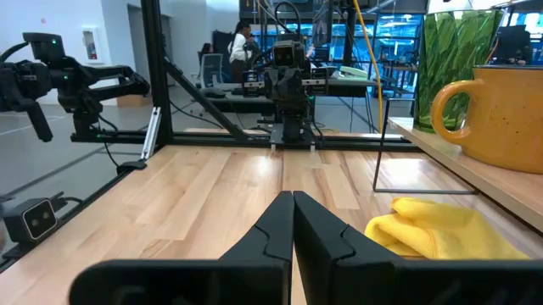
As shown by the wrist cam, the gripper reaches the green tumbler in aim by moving up.
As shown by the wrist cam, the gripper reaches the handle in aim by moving up.
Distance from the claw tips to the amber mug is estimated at 268 millimeters.
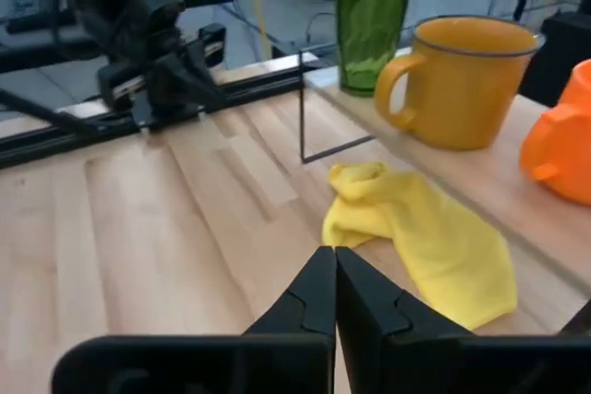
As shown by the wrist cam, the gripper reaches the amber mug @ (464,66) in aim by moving up.
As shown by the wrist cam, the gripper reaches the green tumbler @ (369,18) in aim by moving up.
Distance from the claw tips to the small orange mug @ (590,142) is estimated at 237 millimeters.
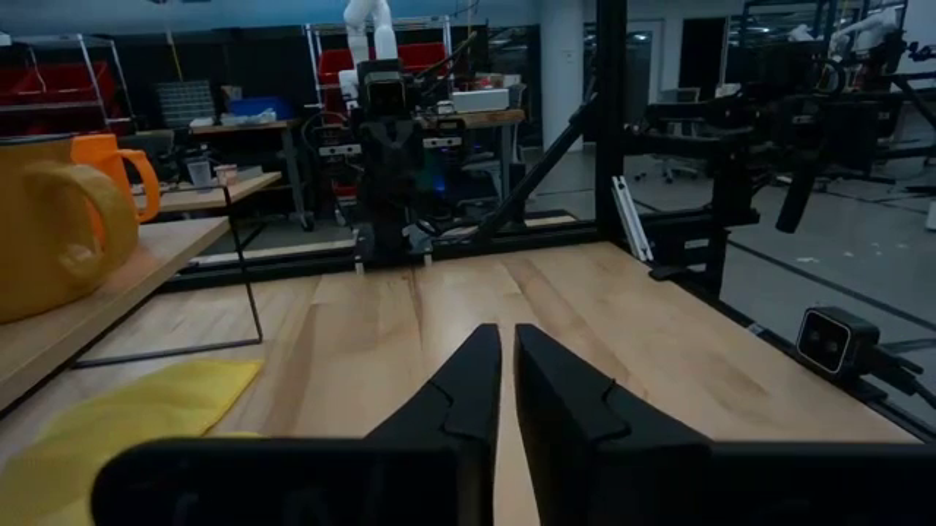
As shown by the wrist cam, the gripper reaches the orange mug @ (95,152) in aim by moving up.
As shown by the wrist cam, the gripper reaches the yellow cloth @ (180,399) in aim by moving down.
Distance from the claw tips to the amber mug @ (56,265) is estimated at 304 millimeters.
